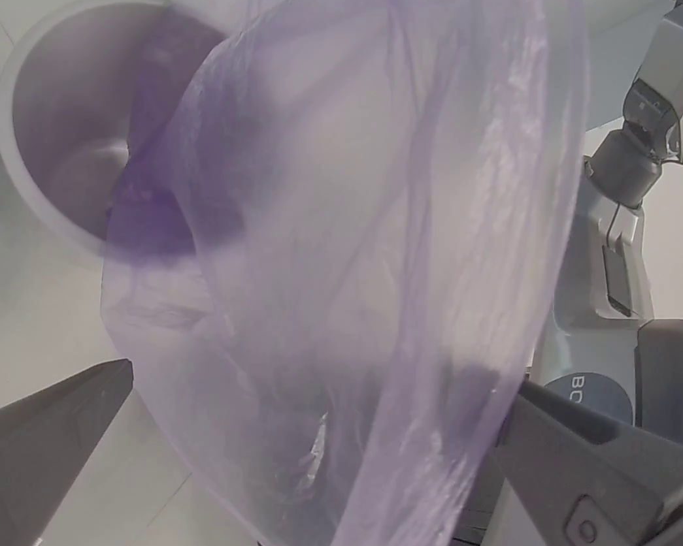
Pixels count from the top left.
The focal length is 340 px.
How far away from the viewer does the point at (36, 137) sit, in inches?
8.0 inches

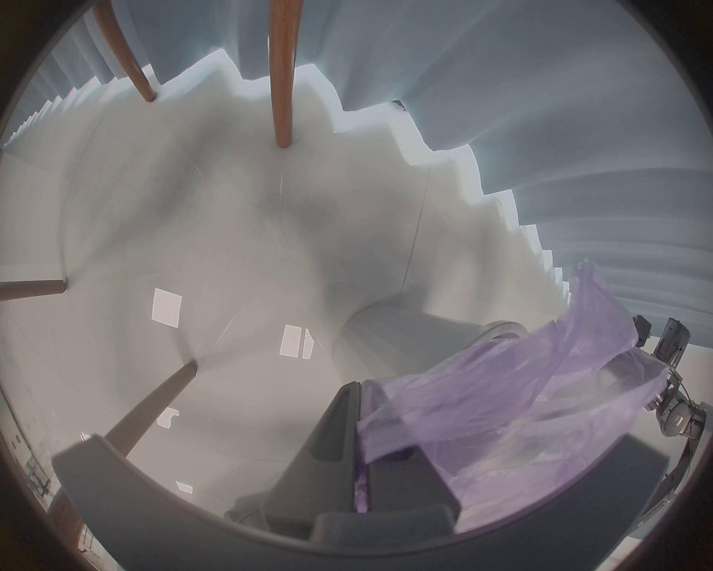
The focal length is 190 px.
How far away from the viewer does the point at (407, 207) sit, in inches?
14.9 inches

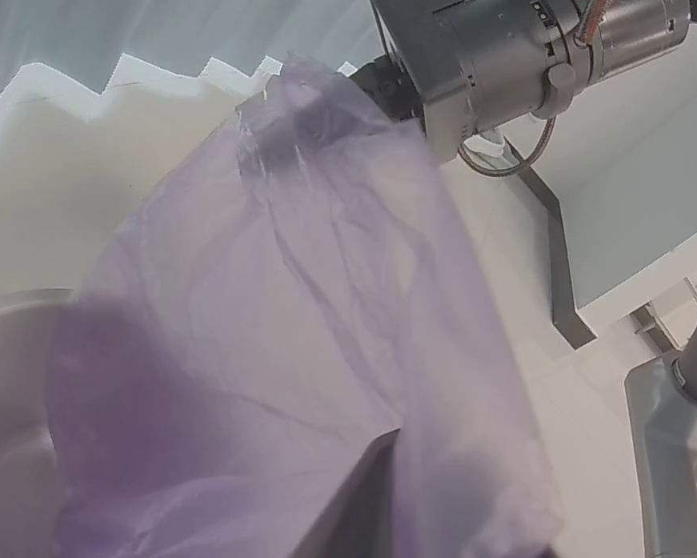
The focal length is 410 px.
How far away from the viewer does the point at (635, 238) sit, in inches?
47.9 inches

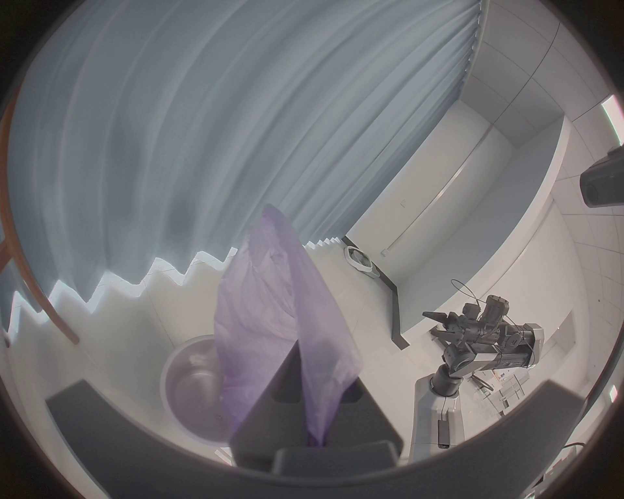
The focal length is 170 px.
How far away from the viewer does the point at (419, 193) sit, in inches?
73.4 inches

